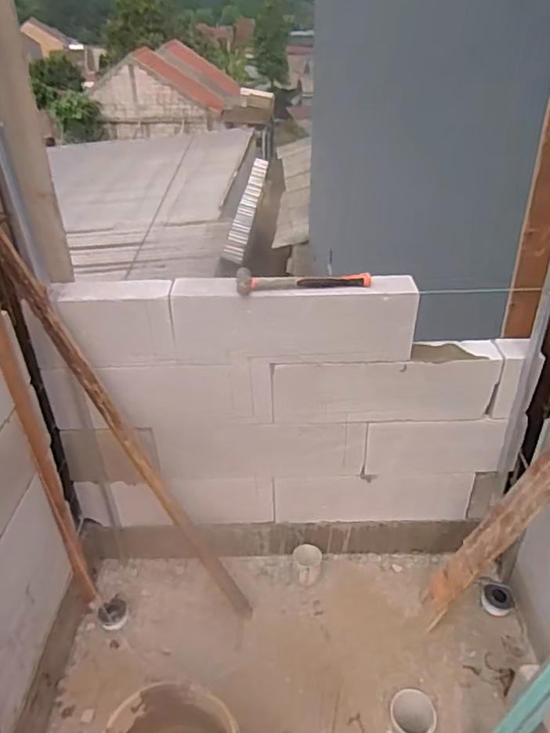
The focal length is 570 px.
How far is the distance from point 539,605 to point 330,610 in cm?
61.9

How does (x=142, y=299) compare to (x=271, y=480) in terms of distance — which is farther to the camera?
(x=271, y=480)

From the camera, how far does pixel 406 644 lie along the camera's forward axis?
1.74 m

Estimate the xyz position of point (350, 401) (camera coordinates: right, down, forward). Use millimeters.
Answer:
(216, 100, 1622)

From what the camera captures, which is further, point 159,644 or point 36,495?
point 159,644

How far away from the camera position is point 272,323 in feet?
4.75

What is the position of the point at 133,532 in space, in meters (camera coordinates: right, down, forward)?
(-0.484, 0.567, 1.942)

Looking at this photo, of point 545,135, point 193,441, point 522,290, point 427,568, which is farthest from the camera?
point 427,568

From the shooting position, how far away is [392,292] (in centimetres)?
139.2

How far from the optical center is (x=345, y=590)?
6.134ft

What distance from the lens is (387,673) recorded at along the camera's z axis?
1.65 meters

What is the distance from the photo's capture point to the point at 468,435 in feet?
5.50

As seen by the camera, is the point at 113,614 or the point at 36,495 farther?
the point at 113,614

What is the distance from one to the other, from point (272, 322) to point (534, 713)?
1.06m

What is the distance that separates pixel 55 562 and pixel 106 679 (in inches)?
15.30

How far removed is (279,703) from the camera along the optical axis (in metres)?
1.57

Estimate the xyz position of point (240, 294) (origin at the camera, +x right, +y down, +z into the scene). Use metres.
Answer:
(-0.086, -0.178, 1.397)

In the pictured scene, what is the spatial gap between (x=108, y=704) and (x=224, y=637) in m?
0.36

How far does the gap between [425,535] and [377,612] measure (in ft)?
1.00

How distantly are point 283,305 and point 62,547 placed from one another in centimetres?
93.5

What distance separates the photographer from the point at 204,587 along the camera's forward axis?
1.87m

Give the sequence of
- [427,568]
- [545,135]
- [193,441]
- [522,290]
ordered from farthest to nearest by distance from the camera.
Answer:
[427,568] → [193,441] → [522,290] → [545,135]

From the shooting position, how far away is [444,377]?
157.2 cm
